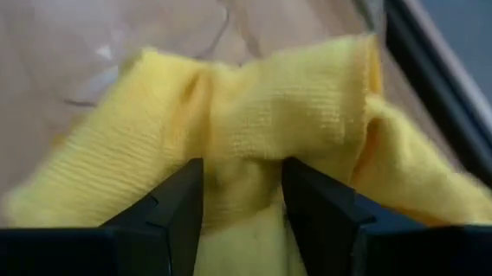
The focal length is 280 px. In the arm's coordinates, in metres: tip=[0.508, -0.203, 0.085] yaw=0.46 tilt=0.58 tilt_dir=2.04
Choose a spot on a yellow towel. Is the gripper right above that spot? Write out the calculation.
Yellow towel: pixel (240, 169)
Going straight down, the gripper lands at: (247, 170)
Offset right in the image ≈ -0.004 m
Offset up in the image ≈ 0.000 m
Image right, in the arm's axes = (cos(yaw), sin(yaw)) = (cos(0.46), sin(0.46)) = (0.896, 0.444)
Image up, in the arm's axes = (-sin(yaw), cos(yaw)) = (-0.444, 0.896)
Move = offset right × image right + offset up × image up = -0.004 × (0.896, 0.444) + 0.000 × (-0.444, 0.896) = (-0.004, -0.002) m
Goal = tip + move = (0.508, -0.203) + (-0.004, -0.002) = (0.504, -0.205) m
Distance to move = √((-0.004)² + (-0.002)²) = 0.004 m
Lined up (within 0.02 m)? 0.004 < 0.02, so yes
